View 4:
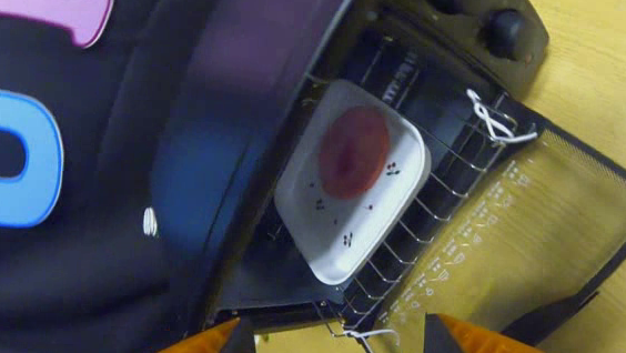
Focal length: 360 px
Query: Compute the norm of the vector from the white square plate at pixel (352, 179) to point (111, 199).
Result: The actual distance between the white square plate at pixel (352, 179) and point (111, 199) is close to 57 cm.
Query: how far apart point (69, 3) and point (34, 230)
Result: As the crow flies, point (69, 3) to point (34, 230) is 51 cm.
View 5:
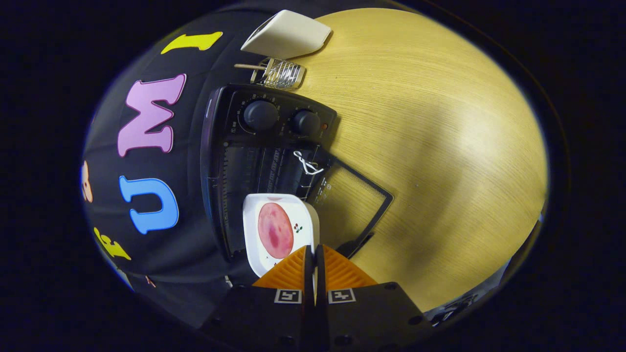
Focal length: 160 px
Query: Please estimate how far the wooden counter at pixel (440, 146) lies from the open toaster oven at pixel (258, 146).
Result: The vector from the wooden counter at pixel (440, 146) to the open toaster oven at pixel (258, 146) has a length of 22 cm.
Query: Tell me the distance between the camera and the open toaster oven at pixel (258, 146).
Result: The camera's distance to the open toaster oven at pixel (258, 146) comes out to 18 cm.
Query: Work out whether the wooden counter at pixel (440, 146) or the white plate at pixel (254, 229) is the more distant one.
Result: Seen from the camera, of the wooden counter at pixel (440, 146) and the white plate at pixel (254, 229) the further one is the white plate.
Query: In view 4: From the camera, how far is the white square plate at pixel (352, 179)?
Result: The z-distance from the camera to the white square plate at pixel (352, 179) is 29 cm.
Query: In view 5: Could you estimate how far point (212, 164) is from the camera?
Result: The depth of point (212, 164) is 15 cm.
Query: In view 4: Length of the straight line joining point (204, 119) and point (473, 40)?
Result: From point (204, 119) to point (473, 40) it is 19 cm.
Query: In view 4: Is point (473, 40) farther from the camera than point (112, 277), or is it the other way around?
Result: Of point (473, 40) and point (112, 277), the more distant from the viewpoint is point (112, 277).
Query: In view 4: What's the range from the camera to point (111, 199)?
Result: Point (111, 199) is at a depth of 66 cm.
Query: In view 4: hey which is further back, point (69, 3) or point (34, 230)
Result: Of point (69, 3) and point (34, 230), the more remote from the camera is point (34, 230).
